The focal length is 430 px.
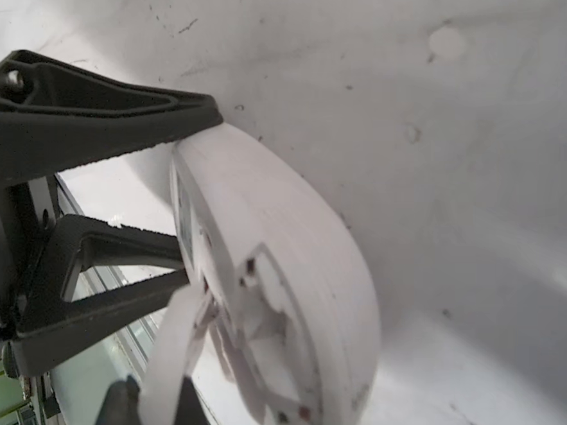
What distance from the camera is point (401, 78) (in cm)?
9.9

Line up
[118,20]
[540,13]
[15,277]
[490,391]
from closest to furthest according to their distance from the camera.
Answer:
[540,13] < [490,391] < [15,277] < [118,20]

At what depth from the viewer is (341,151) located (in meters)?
0.116

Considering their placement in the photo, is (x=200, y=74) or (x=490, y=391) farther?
(x=200, y=74)

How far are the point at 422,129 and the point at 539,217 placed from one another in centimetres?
2.4

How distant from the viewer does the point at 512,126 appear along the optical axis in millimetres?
89

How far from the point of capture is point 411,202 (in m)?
0.107

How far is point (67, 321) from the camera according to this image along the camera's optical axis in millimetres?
132

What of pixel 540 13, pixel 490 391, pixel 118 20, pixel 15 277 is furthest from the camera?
pixel 118 20

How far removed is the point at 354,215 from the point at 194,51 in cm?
7.5

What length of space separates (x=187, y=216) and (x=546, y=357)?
3.34 inches

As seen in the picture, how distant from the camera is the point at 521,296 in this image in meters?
0.099

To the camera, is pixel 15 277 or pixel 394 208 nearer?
pixel 394 208

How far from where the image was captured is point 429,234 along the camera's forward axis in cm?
10.7

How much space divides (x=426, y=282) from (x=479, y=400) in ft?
0.079

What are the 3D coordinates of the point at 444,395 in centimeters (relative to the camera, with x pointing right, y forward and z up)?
(3.3, 11.9, -3.8)

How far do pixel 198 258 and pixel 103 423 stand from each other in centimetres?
5.7

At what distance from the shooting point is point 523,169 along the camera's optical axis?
9.0 centimetres

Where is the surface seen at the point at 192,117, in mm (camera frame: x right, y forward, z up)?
(-27, 125, 26)

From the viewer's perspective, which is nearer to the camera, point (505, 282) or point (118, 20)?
point (505, 282)

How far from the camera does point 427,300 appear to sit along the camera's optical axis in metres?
0.113

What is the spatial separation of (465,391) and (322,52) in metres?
0.077

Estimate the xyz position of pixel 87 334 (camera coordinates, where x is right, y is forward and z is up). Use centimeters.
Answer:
(-6.6, 13.8, -3.9)
